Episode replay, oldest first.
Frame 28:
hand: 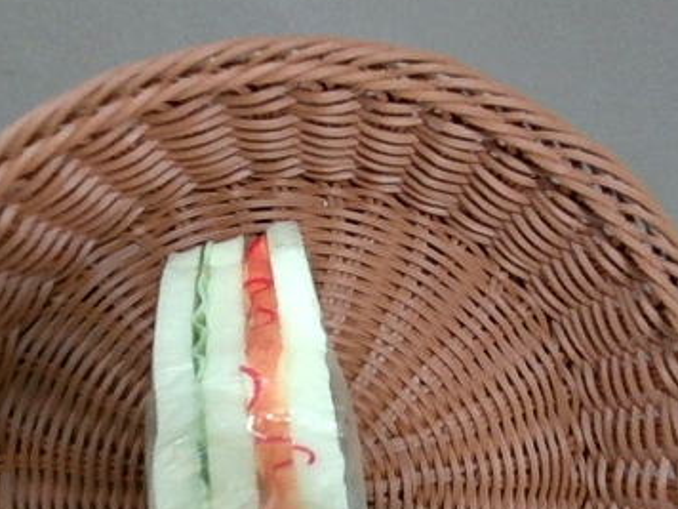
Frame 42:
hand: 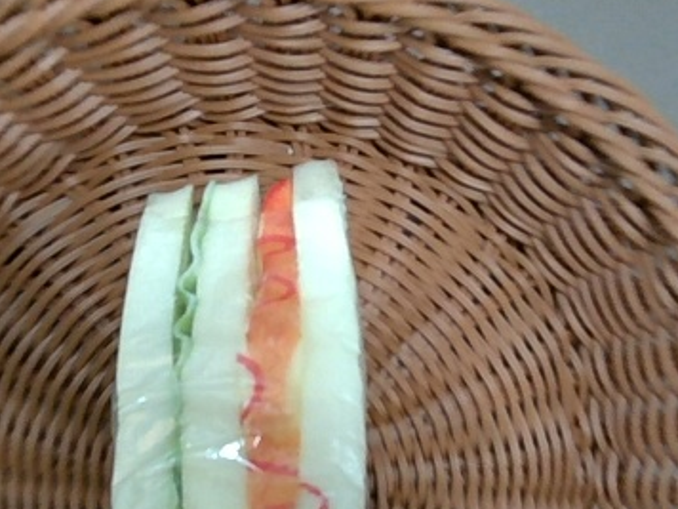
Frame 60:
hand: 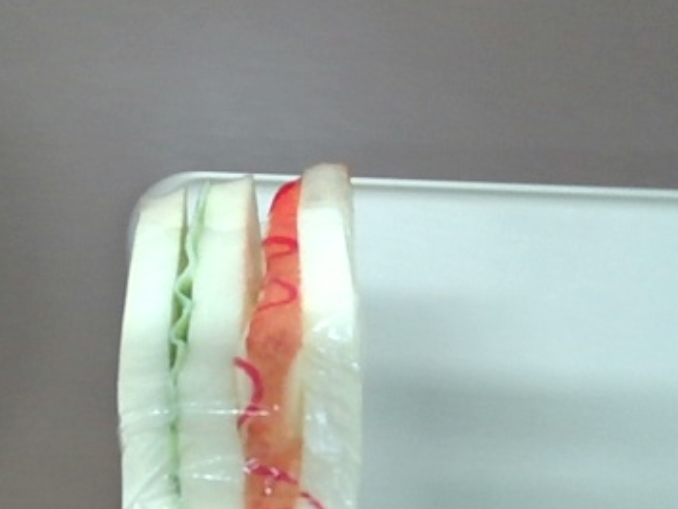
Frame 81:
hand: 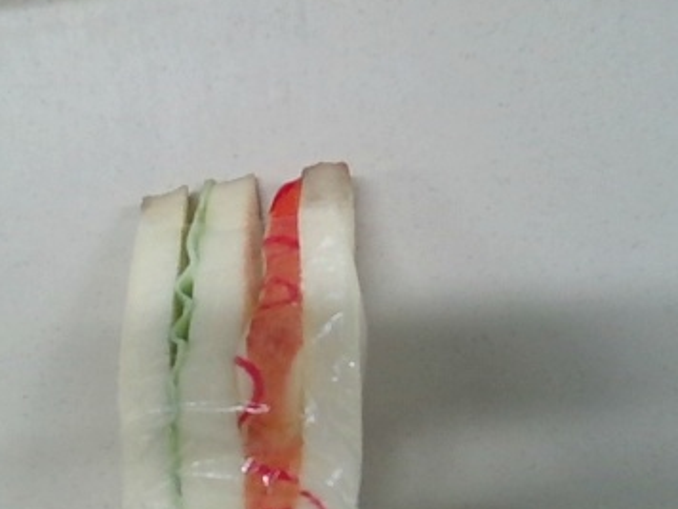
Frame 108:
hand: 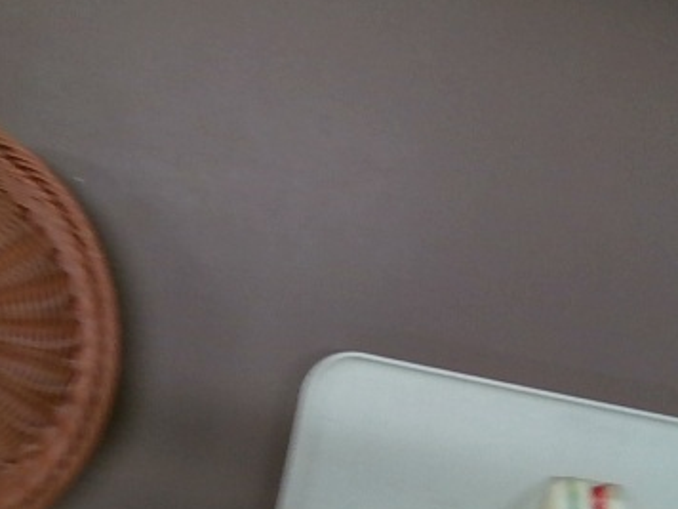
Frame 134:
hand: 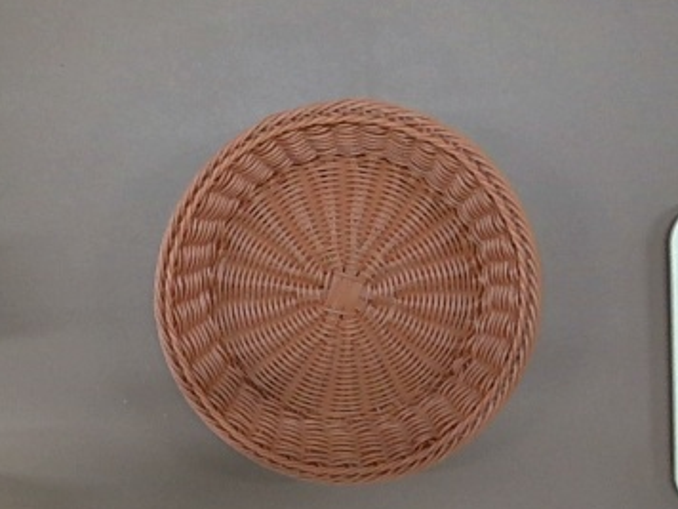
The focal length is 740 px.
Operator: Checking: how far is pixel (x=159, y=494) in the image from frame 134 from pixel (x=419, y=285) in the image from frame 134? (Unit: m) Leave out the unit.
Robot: 0.291
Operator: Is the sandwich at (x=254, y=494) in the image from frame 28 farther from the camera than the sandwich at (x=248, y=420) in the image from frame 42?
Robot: yes
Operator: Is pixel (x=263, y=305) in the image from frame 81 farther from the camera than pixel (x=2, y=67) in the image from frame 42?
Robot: no
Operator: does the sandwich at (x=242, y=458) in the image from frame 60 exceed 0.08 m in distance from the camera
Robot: yes
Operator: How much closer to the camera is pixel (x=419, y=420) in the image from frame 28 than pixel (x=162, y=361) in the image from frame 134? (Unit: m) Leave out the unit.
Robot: 0.351
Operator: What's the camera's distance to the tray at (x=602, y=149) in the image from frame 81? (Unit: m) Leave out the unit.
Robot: 0.195
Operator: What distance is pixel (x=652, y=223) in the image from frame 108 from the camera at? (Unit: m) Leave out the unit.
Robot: 0.527
